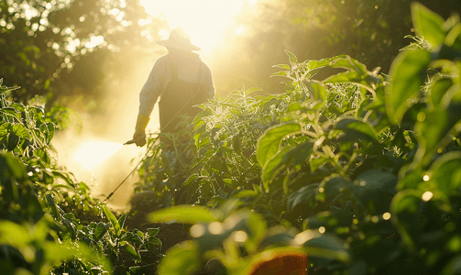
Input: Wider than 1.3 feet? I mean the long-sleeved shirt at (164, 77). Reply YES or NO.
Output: YES.
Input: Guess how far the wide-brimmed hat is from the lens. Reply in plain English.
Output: It's about 14.9 feet away.
